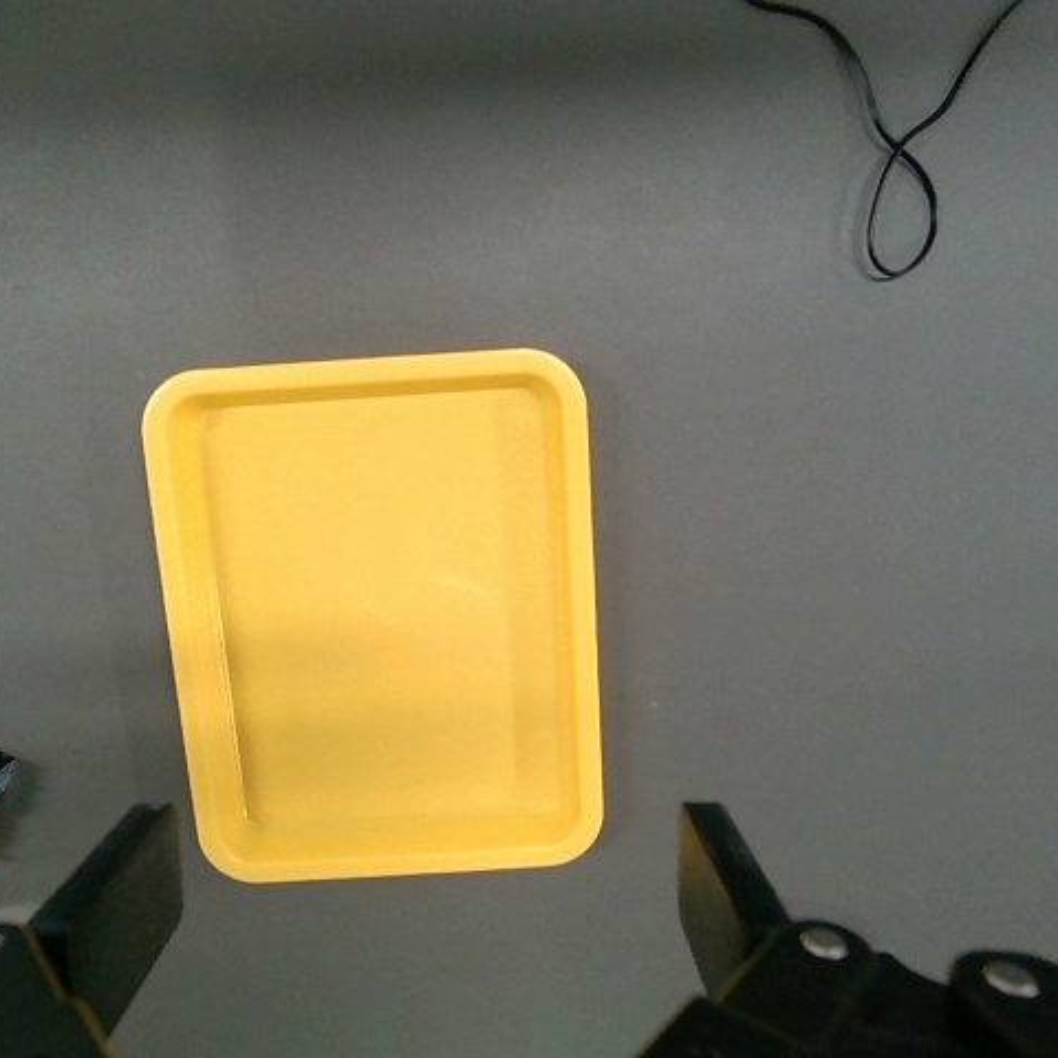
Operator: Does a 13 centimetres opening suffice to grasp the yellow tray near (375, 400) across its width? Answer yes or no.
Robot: No
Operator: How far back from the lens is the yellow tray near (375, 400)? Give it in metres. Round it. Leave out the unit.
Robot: 0.53
